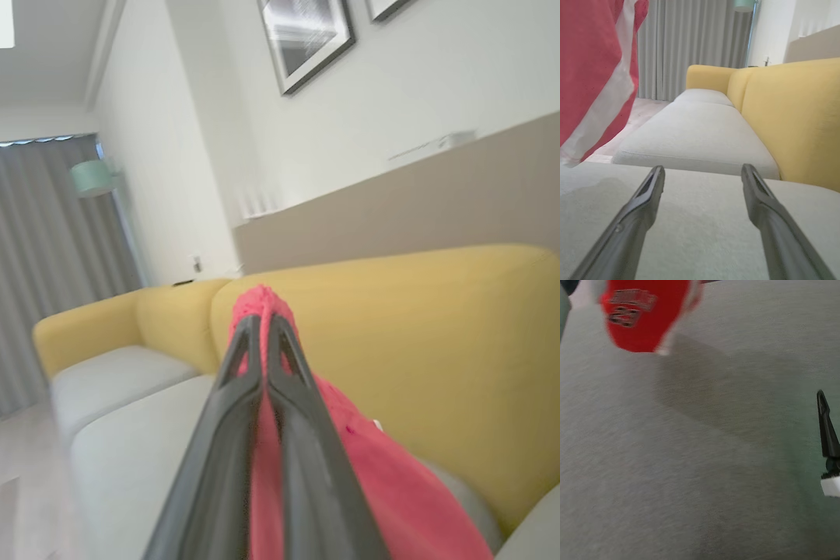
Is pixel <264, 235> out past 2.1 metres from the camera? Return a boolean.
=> False
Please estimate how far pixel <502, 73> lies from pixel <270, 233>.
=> Roughly 0.89 metres
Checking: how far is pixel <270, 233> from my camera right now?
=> Roughly 1.56 metres
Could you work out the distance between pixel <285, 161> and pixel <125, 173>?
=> Roughly 1.67 metres
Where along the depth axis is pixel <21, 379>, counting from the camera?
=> Roughly 2.80 metres
